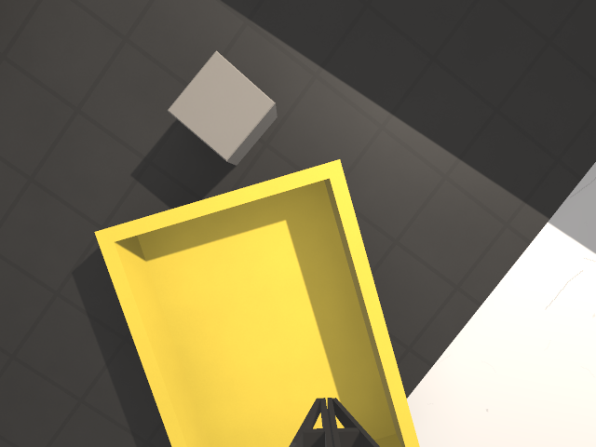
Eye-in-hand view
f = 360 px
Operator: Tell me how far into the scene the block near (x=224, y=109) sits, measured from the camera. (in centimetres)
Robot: 15.6 centimeters.
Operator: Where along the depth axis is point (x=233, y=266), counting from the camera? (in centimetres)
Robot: 19.3 centimeters.
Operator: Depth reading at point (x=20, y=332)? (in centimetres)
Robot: 19.6 centimeters.
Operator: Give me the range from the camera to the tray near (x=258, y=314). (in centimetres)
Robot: 19.6 centimeters.
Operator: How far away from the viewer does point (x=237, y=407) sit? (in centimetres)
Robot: 20.2 centimeters.
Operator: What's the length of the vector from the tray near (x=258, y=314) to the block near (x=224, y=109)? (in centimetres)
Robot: 10.7 centimeters.
